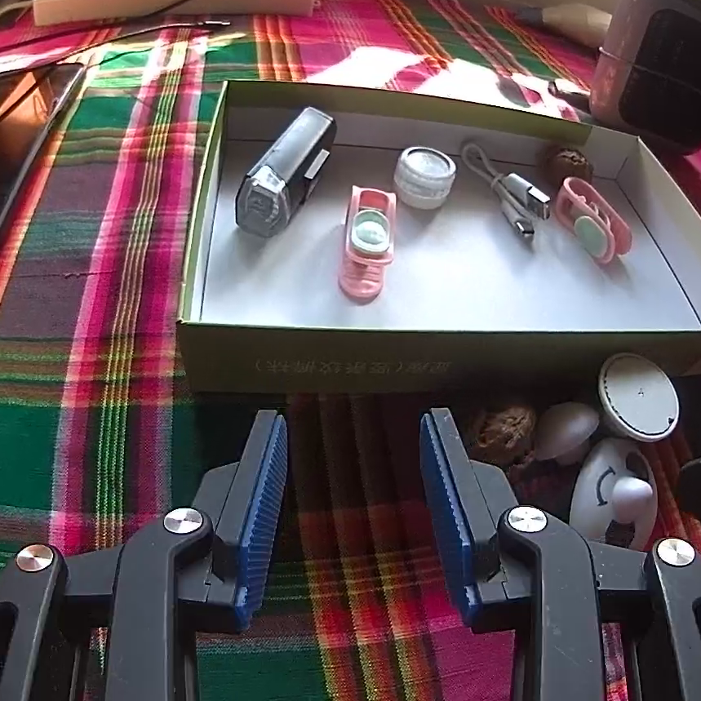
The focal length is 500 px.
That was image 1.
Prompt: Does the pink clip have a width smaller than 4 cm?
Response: yes

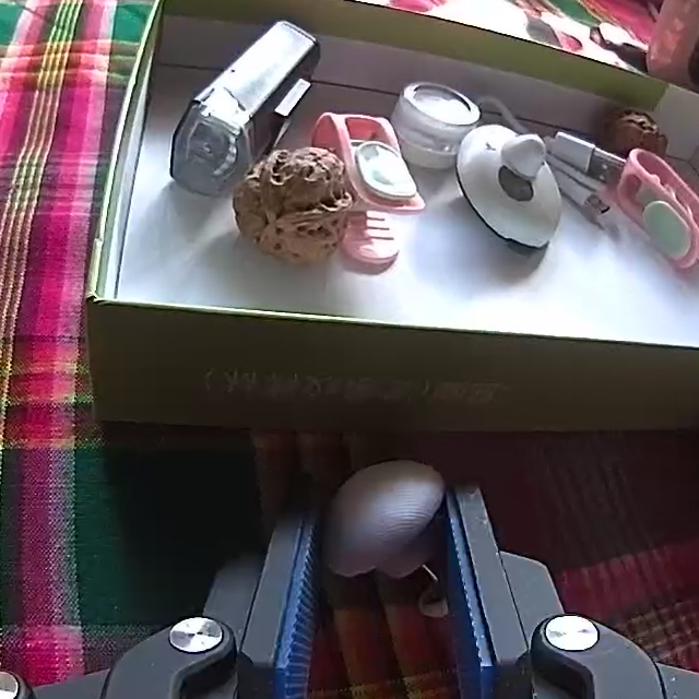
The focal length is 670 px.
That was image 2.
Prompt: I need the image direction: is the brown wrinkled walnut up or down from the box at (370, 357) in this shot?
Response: up

